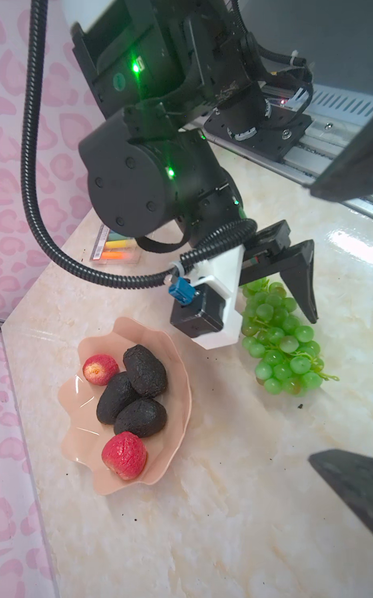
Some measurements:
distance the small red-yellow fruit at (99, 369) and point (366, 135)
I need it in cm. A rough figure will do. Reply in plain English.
The distance from the small red-yellow fruit at (99, 369) to point (366, 135) is 41 centimeters.
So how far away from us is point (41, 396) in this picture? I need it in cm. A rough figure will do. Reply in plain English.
In camera coordinates, point (41, 396) has a depth of 58 centimeters.
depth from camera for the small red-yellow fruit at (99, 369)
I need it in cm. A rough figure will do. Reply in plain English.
From the viewpoint of this photo, the small red-yellow fruit at (99, 369) is 42 centimeters away.
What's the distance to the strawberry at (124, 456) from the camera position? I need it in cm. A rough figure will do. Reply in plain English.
Judging by eye, the strawberry at (124, 456) is 32 centimeters from the camera.
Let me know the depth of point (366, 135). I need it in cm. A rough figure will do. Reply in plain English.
Relative to the camera, point (366, 135) sits at a depth of 7 centimeters.
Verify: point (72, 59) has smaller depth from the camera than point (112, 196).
No.
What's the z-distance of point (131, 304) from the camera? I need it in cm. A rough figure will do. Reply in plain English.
Along the camera's viewing axis, point (131, 304) is 52 centimeters out.
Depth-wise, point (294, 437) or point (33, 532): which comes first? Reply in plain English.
Between point (33, 532) and point (294, 437), the nearer to the camera turns out to be point (294, 437).
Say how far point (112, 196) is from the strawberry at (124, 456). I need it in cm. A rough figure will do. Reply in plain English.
The Euclidean distance from point (112, 196) to the strawberry at (124, 456) measures 30 centimeters.
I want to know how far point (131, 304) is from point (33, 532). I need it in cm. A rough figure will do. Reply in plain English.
In the real scene, point (131, 304) and point (33, 532) are separated by 48 centimeters, point to point.
